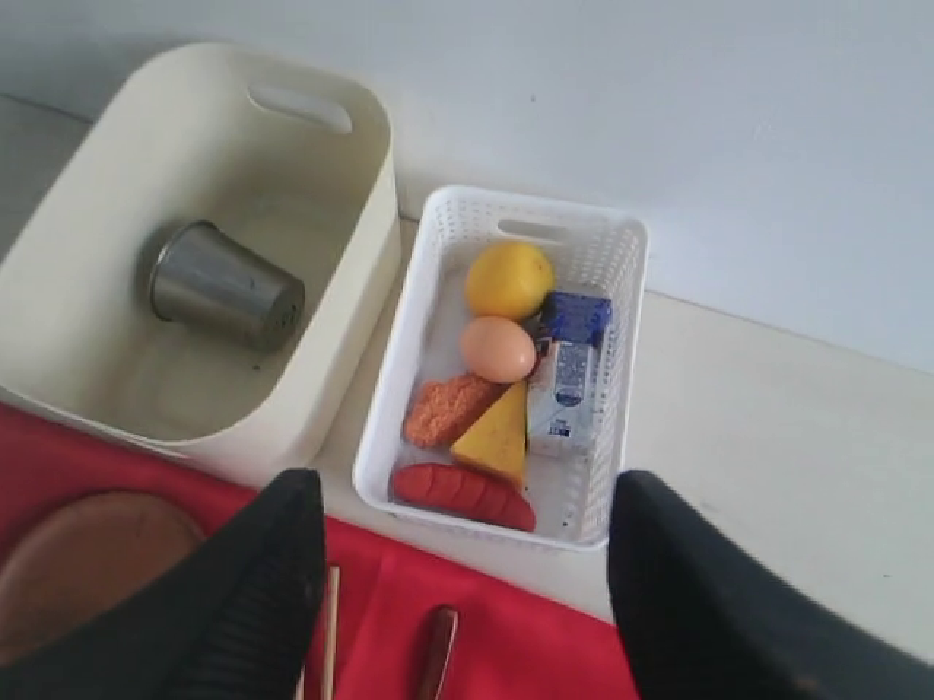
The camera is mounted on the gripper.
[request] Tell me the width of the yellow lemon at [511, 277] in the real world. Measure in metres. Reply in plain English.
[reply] The yellow lemon at [511, 277] is roughly 0.059 m across.
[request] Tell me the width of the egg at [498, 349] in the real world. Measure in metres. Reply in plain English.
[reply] The egg at [498, 349] is roughly 0.050 m across.
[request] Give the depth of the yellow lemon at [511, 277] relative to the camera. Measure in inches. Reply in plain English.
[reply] Measured from the camera, the yellow lemon at [511, 277] is 19.1 in away.
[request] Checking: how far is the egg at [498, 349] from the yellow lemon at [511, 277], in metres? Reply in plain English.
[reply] The estimated distance from the yellow lemon at [511, 277] to the egg at [498, 349] is 0.051 m.
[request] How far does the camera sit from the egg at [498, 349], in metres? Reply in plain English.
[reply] Along the camera's viewing axis, the egg at [498, 349] is 0.470 m out.
